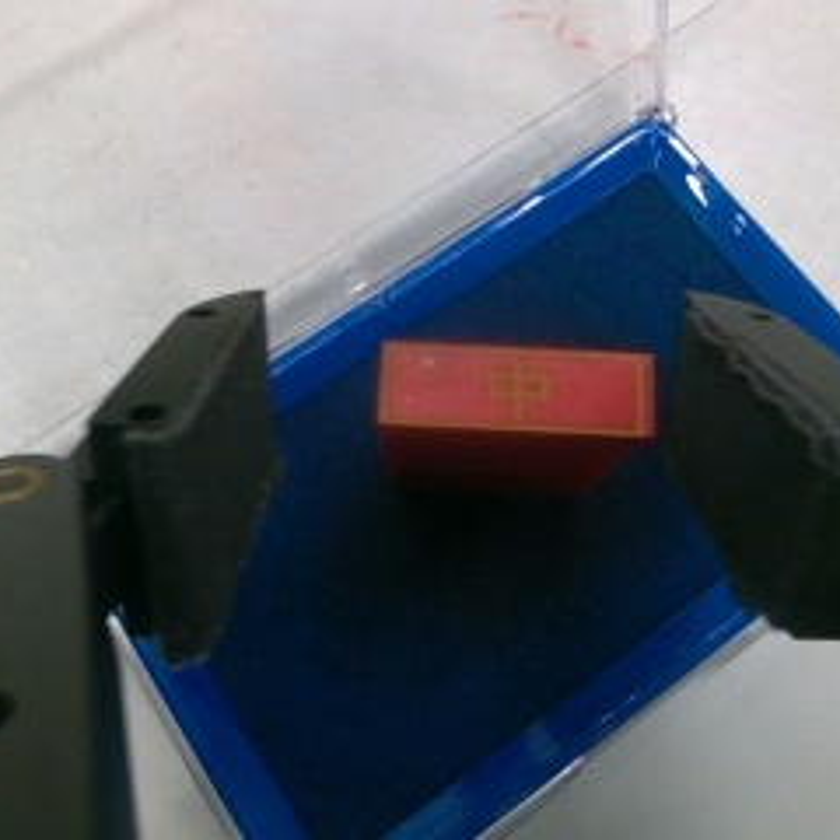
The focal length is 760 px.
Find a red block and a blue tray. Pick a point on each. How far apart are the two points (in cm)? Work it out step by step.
Red block: pixel (505, 418), depth ≈ 9.1 cm
Blue tray: pixel (463, 631), depth ≈ 12.3 cm
Offset across the image ≈ 3.5 cm
Depth offset = 12.3 − 9.1 = 3.2 cm
Distance = √(offset across the image² + depth offset²) = √(3.5² + 3.2²) = 4.7 cm
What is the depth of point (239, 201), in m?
0.160
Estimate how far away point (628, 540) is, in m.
0.126
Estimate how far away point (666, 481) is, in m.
0.129
